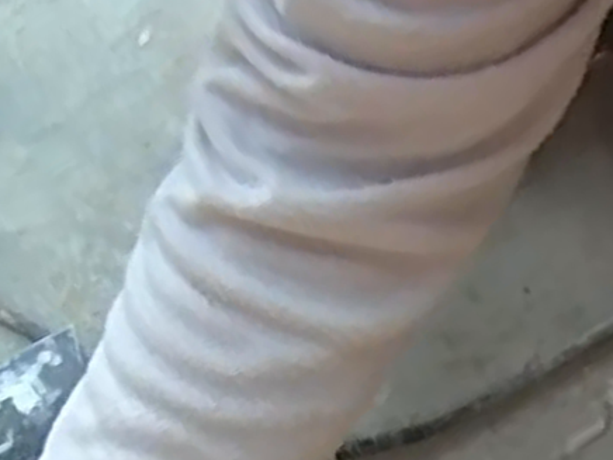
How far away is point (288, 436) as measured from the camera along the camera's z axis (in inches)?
13.03

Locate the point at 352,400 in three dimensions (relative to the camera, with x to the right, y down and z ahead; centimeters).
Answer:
(1.4, 5.2, 33.7)

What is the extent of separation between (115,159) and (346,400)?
31.4 cm

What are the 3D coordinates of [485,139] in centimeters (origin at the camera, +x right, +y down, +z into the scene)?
(5.0, -2.6, 30.5)

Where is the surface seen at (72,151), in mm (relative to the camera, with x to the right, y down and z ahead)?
(-134, -45, 603)

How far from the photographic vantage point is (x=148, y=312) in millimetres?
327

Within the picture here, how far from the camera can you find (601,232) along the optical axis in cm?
59.1

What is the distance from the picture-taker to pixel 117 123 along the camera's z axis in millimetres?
613

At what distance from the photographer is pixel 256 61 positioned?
0.986 feet

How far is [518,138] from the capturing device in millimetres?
309

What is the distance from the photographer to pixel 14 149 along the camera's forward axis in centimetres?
59.5

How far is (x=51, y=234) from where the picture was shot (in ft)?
1.933

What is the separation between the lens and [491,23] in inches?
10.62
